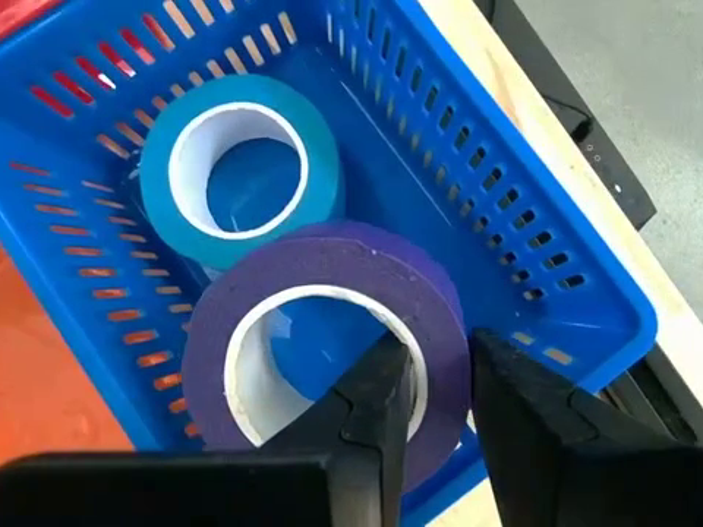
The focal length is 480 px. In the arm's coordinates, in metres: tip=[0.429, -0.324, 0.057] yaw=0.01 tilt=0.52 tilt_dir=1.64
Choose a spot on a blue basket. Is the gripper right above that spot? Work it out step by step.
Blue basket: at (40, 114)
Spot straight below the gripper: (443, 344)
Offset right in the picture ≈ -0.110 m
Offset up in the picture ≈ 0.063 m
Picture right, in the arm's axes = (cos(yaw), sin(yaw)) = (cos(0.01), sin(0.01)) = (1.000, 0.010)
Picture up, in the arm's axes = (-sin(yaw), cos(yaw)) = (-0.010, 1.000)
Move = offset right × picture right + offset up × picture up = -0.110 × (1.000, 0.010) + 0.063 × (-0.010, 1.000) = (-0.111, 0.062) m
Goal = tip + move = (0.429, -0.324) + (-0.111, 0.062) = (0.318, -0.262) m
Length of the move = √((-0.111)² + 0.062²) = 0.127 m
Lined up (within 0.02 m)? 0.127 ≥ 0.02, so no
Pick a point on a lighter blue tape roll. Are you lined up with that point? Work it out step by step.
Lighter blue tape roll: at (240, 109)
Spot straight below the gripper: (443, 344)
Offset right in the picture ≈ -0.059 m
Offset up in the picture ≈ 0.072 m
Picture right, in the arm's axes = (cos(yaw), sin(yaw)) = (cos(0.01), sin(0.01)) = (1.000, 0.010)
Picture up, in the arm's axes = (-sin(yaw), cos(yaw)) = (-0.010, 1.000)
Move = offset right × picture right + offset up × picture up = -0.059 × (1.000, 0.010) + 0.072 × (-0.010, 1.000) = (-0.060, 0.071) m
Goal = tip + move = (0.429, -0.324) + (-0.060, 0.071) = (0.369, -0.253) m
Length of the move = √((-0.060)² + 0.071²) = 0.093 m
Lined up (within 0.02 m)? 0.093 ≥ 0.02, so no
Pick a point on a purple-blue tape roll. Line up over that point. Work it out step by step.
Purple-blue tape roll: at (341, 256)
Spot straight below the gripper: (443, 344)
Offset right in the picture ≈ -0.021 m
Offset up in the picture ≈ 0.017 m
Picture right, in the arm's axes = (cos(yaw), sin(yaw)) = (cos(0.01), sin(0.01)) = (1.000, 0.010)
Picture up, in the arm's axes = (-sin(yaw), cos(yaw)) = (-0.010, 1.000)
Move = offset right × picture right + offset up × picture up = -0.021 × (1.000, 0.010) + 0.017 × (-0.010, 1.000) = (-0.021, 0.017) m
Goal = tip + move = (0.429, -0.324) + (-0.021, 0.017) = (0.408, -0.307) m
Length of the move = √((-0.021)² + 0.017²) = 0.027 m
Lined up to begin with (within 0.02 m)? 0.027 ≥ 0.02, so no
